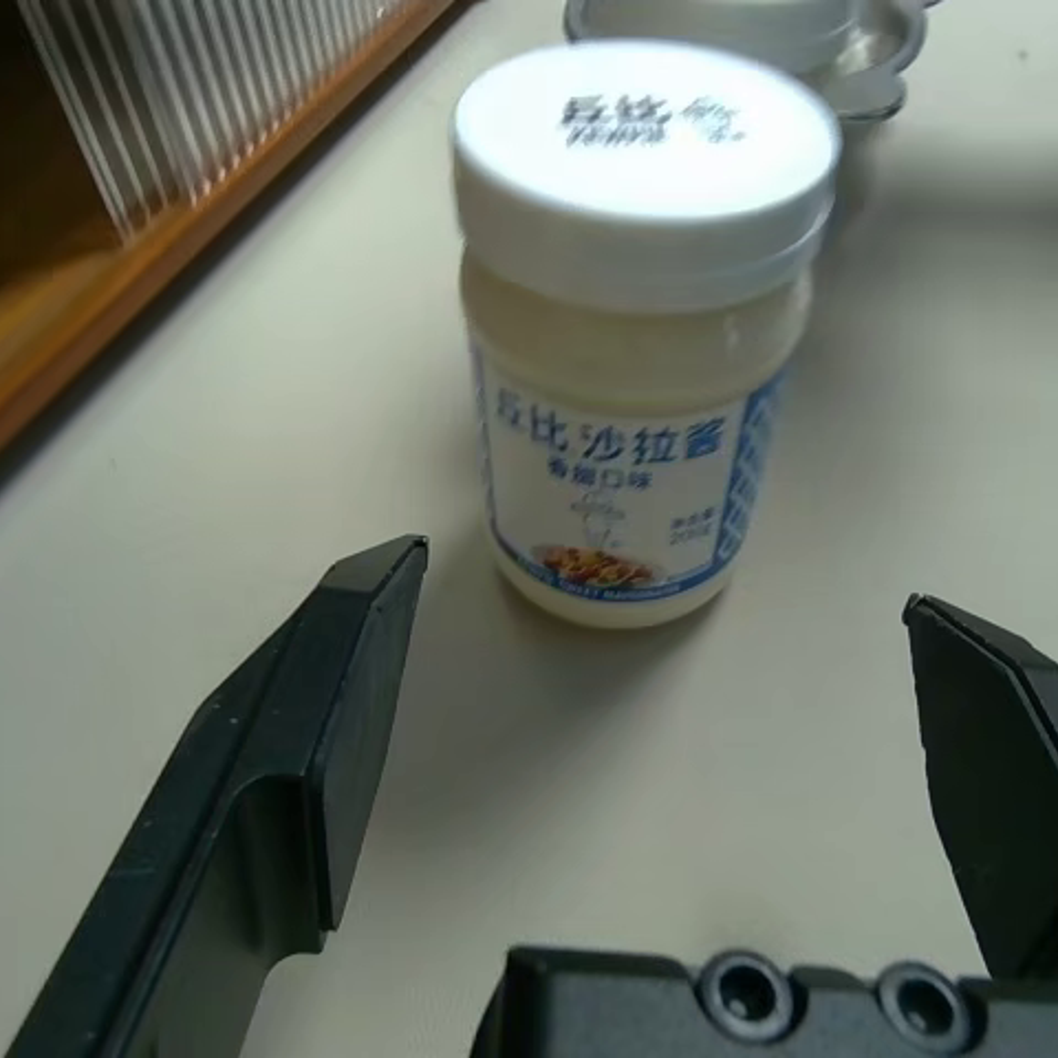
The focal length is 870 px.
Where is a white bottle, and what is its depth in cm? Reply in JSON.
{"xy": [644, 181], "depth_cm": 12.5}
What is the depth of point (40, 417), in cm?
23.0
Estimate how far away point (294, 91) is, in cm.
28.6
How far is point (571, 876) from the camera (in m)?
0.155
